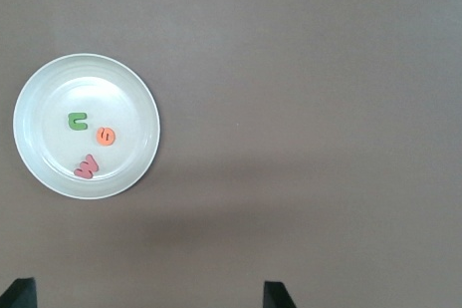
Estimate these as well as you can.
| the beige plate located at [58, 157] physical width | 0.20 meters |
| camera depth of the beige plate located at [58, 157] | 0.54 meters |
